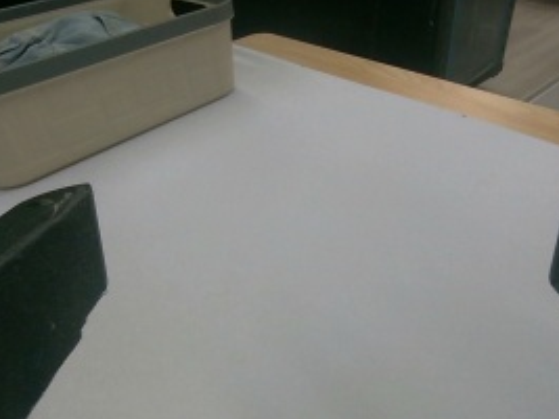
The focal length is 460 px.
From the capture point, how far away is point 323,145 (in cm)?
37.4

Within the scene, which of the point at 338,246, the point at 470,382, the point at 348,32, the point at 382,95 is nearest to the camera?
the point at 470,382

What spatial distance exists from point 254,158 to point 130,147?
0.112 meters

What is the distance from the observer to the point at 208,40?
1.355ft

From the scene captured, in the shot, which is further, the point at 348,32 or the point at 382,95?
the point at 348,32

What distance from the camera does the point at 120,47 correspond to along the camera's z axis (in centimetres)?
35.6

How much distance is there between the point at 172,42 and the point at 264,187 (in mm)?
158

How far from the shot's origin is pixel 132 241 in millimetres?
299

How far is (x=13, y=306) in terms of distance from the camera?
0.063 metres

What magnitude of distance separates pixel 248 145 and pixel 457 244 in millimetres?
190

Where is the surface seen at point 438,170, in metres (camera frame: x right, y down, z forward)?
(0.118, -0.029, 0.332)

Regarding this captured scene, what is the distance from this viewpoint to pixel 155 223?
0.311m

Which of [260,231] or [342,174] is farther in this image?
[342,174]

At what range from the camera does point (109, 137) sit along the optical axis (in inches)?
15.31

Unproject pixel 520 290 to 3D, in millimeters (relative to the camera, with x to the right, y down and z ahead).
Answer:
(129, 43, 239)

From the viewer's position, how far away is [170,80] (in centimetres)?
40.5

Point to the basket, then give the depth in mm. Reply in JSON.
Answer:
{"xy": [59, 107], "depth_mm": 346}

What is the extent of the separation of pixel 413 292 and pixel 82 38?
0.367 m
